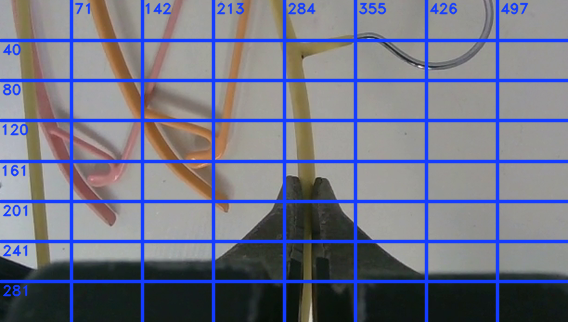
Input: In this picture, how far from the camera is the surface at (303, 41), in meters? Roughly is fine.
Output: around 0.24 metres
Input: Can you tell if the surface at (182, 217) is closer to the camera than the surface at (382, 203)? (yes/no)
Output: no
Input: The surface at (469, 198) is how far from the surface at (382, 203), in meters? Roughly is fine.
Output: around 0.05 metres
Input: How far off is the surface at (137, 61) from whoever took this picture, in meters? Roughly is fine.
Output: around 0.27 metres
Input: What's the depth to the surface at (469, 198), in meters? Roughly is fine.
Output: around 0.24 metres
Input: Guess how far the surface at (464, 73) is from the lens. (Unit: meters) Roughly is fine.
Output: around 0.22 metres
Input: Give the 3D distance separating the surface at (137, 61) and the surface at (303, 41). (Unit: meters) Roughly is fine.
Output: around 0.11 metres
